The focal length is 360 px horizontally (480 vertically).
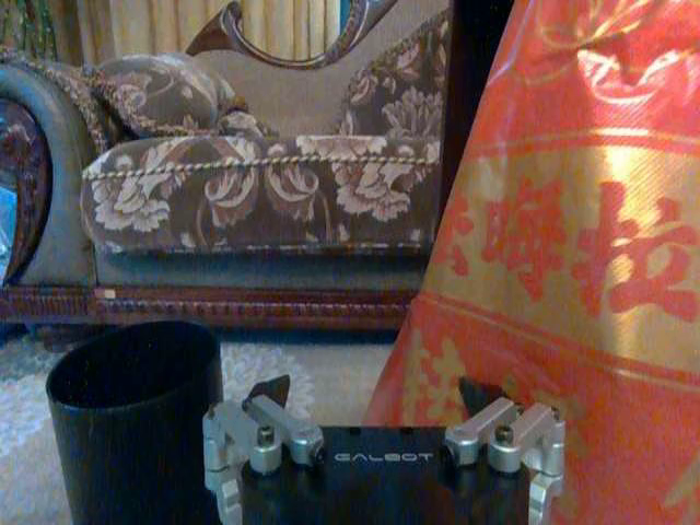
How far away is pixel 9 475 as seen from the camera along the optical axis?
704 millimetres

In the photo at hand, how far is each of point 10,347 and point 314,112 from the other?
4.163 feet

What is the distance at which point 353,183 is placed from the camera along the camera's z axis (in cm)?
88.1

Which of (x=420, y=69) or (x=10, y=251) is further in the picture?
(x=420, y=69)

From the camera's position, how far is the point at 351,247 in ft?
2.938

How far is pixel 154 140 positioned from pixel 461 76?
0.778 metres

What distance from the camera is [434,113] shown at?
56.25 inches

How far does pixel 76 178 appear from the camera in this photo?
3.050 feet

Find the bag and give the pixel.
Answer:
(569,272)

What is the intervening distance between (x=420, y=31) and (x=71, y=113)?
4.084ft

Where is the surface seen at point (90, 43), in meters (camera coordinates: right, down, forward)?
(-1.681, -1.077, 2.235)

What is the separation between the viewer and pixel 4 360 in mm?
1012

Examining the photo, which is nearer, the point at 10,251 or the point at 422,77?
the point at 10,251

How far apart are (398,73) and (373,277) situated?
2.519 ft

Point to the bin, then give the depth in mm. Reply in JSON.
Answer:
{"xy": [130, 420], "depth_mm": 439}

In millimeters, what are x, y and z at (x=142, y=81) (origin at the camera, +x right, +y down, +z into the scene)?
(-592, -393, 983)

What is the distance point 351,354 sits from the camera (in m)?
1.043

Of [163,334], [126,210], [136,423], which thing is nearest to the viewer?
[136,423]

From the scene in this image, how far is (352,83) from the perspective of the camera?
1.483 m
